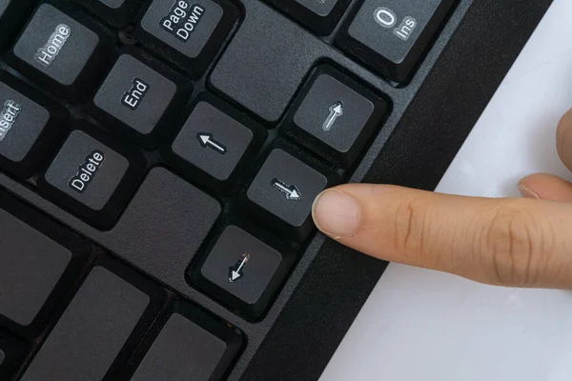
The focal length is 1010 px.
Input: Is the left arrow key at (x=214, y=145) more than 0.04 m in width?
Options: No | Yes
Output: No
Input: Is the breadth of the arrow key at (x=336, y=116) smaller than 0.03 m?
Options: No | Yes
Output: Yes
Input: how wide the right arrow key at (x=286, y=193) is? (in metres)
Output: 0.017 m.
Input: Tell me the distance between the arrow key at (x=336, y=116) and the left arrow key at (x=214, y=145). (in metres)
Output: 0.026 m.
